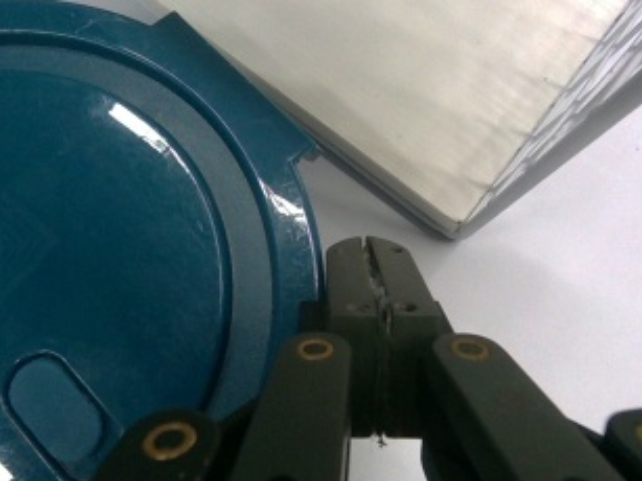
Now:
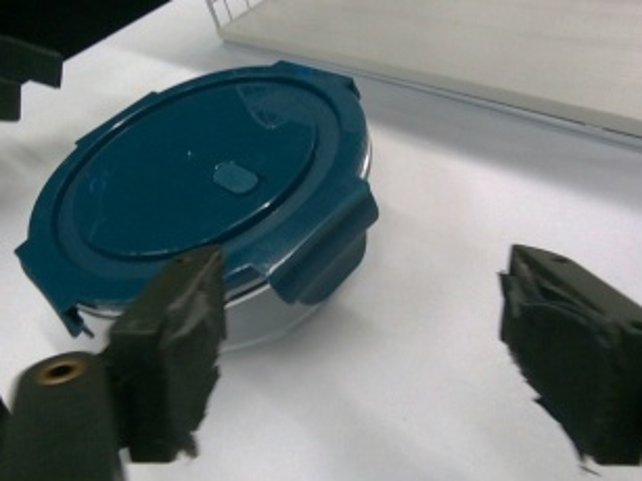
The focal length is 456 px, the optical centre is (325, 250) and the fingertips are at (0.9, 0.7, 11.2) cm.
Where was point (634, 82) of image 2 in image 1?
[404, 87]
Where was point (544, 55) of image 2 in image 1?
out of view
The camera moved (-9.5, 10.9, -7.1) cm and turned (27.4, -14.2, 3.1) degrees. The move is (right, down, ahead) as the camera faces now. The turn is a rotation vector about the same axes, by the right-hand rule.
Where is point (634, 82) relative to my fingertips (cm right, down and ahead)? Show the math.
Same point in image 1: (404, 87)
Lens distortion: small
Corrected for the turn = (404, 87) rotated by (-27.4, 14.2, -3.1) degrees = (519, 302)
Parallax in y = 302 − 82 = 220 px
Pixels from centre = 302 − 250 = 52 px
Depth = (focal length × move down − pixels from centre × move ahead) / parallax = (456 × 10.9 − 52 × (-7.1)) / 220 = (4970.4 − (-369.2)) / 220 = 5339.6 / 220 = 24.3 cm
Right of the camera ≈ 16.7 cm
Down from the camera ≈ -9.0 cm
From the fingertips = (right, down, depth) − fingertips = (16.7, -9.0, 24.3) − (0.9, 0.7, 11.2) = (15.8, -9.7, 13.1) cm
Between the fingers? no
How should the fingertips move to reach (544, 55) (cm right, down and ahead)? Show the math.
Same point in image 1: out of view, so can't triangulate
Depth ≈ 28.0 cm
Right of the camera ≈ 13.6 cm
Down from the camera ≈ -12.1 cm
From the fingertips = (right, down, depth) − fingertips = (13.6, -12.1, 28.0) − (0.9, 0.7, 11.2) = (12.7, -12.8, 16.8) cm
Between the fingers? no
